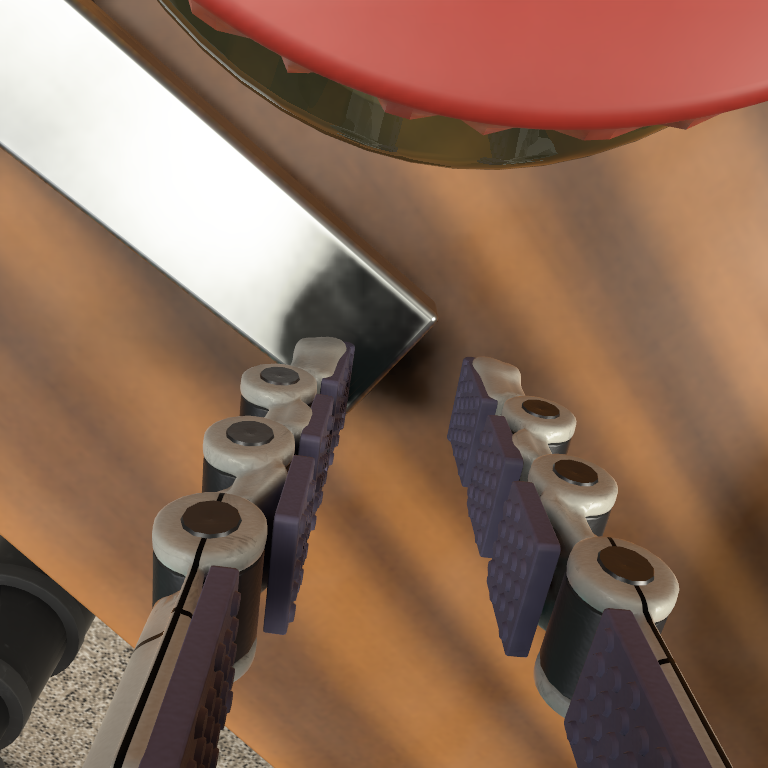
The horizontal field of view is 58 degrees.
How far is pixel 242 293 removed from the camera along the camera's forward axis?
15.7 centimetres

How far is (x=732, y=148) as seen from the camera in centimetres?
15.4

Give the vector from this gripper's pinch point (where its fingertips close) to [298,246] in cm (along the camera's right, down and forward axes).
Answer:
(-2.2, -4.0, 0.3)

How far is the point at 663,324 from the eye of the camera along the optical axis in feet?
0.562

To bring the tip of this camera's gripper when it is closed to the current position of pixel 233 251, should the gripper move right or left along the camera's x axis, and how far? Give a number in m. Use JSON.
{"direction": "left", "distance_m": 0.037}

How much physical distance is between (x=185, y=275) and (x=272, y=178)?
0.098ft

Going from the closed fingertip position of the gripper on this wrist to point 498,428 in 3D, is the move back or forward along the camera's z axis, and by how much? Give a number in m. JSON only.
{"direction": "back", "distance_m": 0.018}

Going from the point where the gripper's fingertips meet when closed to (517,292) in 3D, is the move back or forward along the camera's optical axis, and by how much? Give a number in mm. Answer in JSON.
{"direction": "forward", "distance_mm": 19}

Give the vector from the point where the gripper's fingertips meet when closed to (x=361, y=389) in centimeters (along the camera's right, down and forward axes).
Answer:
(-0.9, -0.8, 1.7)

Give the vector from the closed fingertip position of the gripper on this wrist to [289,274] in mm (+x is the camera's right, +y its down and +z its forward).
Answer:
(-24, -34, 6)

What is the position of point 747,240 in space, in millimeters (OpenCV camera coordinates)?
(86, -34, 162)

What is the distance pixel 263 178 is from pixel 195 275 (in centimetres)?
2.7

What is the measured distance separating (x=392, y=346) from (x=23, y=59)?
3.79 inches

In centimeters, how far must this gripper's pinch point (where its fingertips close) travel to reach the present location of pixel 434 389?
3.3

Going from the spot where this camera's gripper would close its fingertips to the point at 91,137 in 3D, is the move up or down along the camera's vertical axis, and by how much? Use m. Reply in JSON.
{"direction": "up", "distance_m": 0.061}

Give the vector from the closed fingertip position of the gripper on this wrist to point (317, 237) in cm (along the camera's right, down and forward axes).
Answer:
(-1.8, -4.2, 0.2)

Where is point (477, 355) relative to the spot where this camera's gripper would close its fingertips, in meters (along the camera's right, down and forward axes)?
(0.021, -0.017, 0.026)

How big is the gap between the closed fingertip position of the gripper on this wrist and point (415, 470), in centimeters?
4.3

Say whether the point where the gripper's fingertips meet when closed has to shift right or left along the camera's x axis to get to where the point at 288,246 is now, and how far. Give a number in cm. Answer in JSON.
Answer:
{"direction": "left", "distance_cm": 2.4}

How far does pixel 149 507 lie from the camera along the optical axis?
0.196m
